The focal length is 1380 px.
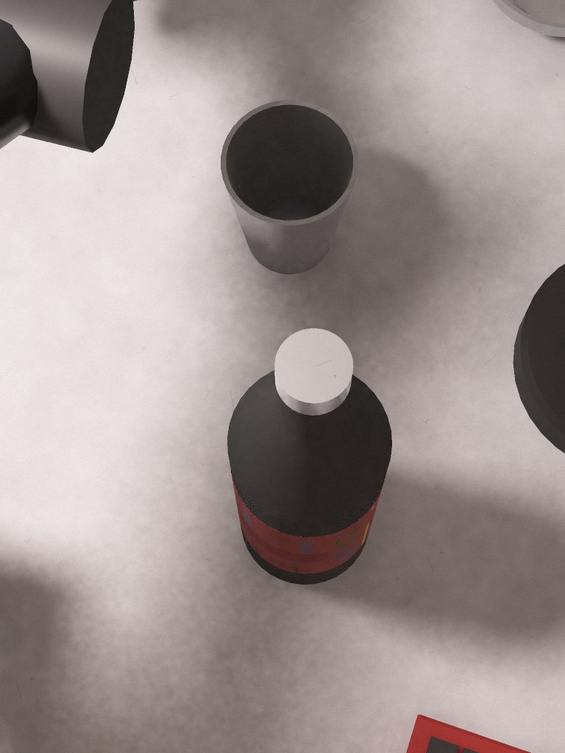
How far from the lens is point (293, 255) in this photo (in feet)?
2.675

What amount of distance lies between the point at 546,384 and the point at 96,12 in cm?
37.0

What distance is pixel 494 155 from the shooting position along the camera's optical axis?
881mm

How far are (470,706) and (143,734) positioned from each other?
186mm

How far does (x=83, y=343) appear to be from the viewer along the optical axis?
0.845 meters

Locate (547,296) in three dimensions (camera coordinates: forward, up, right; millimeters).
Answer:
(815, 47, 157)

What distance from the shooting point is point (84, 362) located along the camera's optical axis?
841mm

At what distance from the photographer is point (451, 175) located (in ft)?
2.877

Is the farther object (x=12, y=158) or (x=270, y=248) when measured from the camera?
(x=12, y=158)

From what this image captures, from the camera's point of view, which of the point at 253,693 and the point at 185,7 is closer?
the point at 253,693

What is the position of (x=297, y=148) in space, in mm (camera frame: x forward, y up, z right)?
(818, 135, 9)

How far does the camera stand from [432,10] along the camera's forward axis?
912 mm

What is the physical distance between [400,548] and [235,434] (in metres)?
0.216

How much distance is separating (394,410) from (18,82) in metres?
0.364

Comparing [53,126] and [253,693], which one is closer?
[53,126]

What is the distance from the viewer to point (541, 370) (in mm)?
802

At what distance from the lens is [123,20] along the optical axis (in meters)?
0.578

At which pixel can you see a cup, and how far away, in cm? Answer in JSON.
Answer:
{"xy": [289, 181], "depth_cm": 85.2}
